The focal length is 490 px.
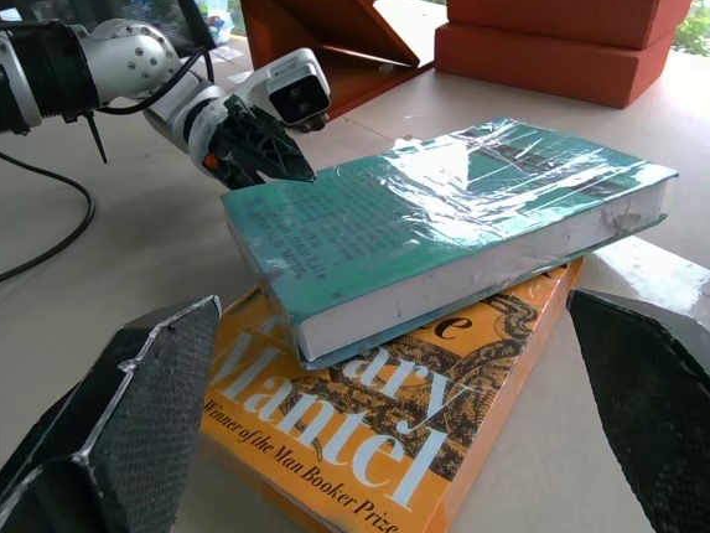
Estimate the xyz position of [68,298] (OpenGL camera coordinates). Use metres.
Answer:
(-0.202, -0.022, -0.337)

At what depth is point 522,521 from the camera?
204 millimetres

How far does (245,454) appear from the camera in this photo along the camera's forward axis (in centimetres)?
20.5

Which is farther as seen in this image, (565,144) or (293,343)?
(565,144)

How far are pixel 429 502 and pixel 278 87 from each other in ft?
0.949

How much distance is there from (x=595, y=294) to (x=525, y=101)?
460 millimetres

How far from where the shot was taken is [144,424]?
0.218 feet

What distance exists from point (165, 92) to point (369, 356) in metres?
0.257

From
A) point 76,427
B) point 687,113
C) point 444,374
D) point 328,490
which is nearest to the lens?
point 76,427

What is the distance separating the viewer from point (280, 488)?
7.62 inches

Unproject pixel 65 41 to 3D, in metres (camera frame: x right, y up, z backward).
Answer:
(-0.202, 0.157, -0.328)

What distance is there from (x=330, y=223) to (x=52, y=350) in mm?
193

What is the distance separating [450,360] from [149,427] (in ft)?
0.595

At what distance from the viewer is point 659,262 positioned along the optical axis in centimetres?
30.9

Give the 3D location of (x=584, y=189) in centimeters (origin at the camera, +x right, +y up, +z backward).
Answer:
(13.0, 4.4, -27.6)

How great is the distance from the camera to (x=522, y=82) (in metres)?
0.508

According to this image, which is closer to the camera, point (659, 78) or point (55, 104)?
point (55, 104)

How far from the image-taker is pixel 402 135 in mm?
461

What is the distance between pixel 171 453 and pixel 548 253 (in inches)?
9.10

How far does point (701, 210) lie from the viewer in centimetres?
34.3

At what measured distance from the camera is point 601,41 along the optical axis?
451 mm

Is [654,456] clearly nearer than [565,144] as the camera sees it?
Yes

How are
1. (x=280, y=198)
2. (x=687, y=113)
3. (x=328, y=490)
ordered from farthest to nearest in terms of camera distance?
1. (x=687, y=113)
2. (x=280, y=198)
3. (x=328, y=490)
